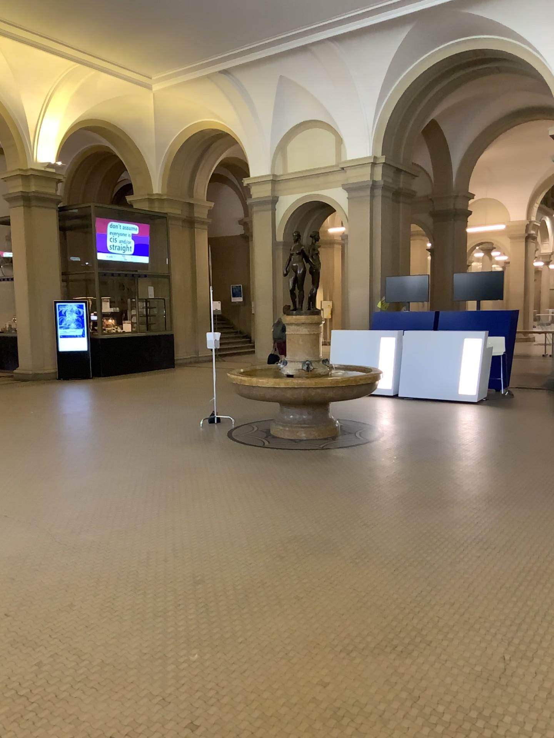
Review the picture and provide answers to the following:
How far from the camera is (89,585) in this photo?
3.53 meters

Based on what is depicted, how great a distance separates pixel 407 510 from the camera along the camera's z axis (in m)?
4.68

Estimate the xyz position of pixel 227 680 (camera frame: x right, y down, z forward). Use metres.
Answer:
(-0.20, 1.37, 2.62)

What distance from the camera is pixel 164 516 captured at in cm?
465

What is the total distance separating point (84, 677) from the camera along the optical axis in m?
2.66

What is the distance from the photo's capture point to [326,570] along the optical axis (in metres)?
3.68

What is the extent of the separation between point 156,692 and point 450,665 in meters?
1.27

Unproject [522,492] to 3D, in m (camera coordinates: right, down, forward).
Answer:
(1.99, 1.07, 4.96)

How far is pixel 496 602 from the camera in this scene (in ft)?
10.6

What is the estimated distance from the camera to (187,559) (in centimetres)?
388

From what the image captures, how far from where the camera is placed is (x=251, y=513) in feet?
15.4

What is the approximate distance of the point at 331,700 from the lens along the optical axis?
2482 millimetres

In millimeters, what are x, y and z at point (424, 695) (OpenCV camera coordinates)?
(606, 1366, 2506)

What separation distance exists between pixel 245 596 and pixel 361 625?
67 cm
